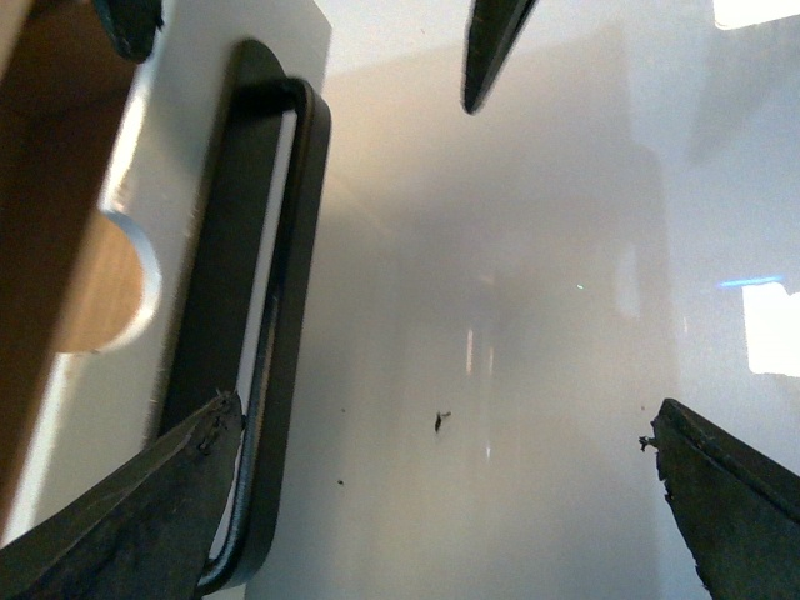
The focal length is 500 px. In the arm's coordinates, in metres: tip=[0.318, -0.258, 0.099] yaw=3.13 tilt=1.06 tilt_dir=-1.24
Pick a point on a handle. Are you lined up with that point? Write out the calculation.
Handle: pixel (281, 314)
Where the gripper would land, going straight down: (604, 493)
Error right in the image ≈ -0.060 m
Error up in the image ≈ 0.040 m
Image right, in the arm's axes = (cos(yaw), sin(yaw)) = (cos(3.13), sin(3.13)) = (-1.000, 0.012)
Image up, in the arm's axes = (-sin(yaw), cos(yaw)) = (-0.012, -1.000)
Move = error right × image right + error up × image up = -0.060 × (-1.000, 0.012) + 0.040 × (-0.012, -1.000) = (0.060, -0.041) m
New position = tip + move = (0.318, -0.258) + (0.060, -0.041) = (0.378, -0.299) m
Length of the move = √(0.060² + (-0.041)²) = 0.073 m
Lined up (within 0.02 m)? 0.073 ≥ 0.02, so no
